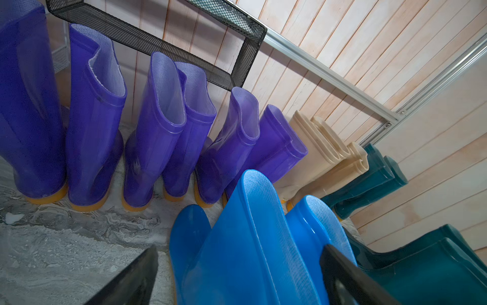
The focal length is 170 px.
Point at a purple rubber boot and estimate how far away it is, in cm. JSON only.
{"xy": [198, 105], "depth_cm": 26.5}
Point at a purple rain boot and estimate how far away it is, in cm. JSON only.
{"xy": [99, 89], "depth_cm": 18.8}
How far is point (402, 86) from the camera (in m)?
0.632
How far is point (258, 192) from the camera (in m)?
0.204
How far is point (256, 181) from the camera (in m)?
0.205
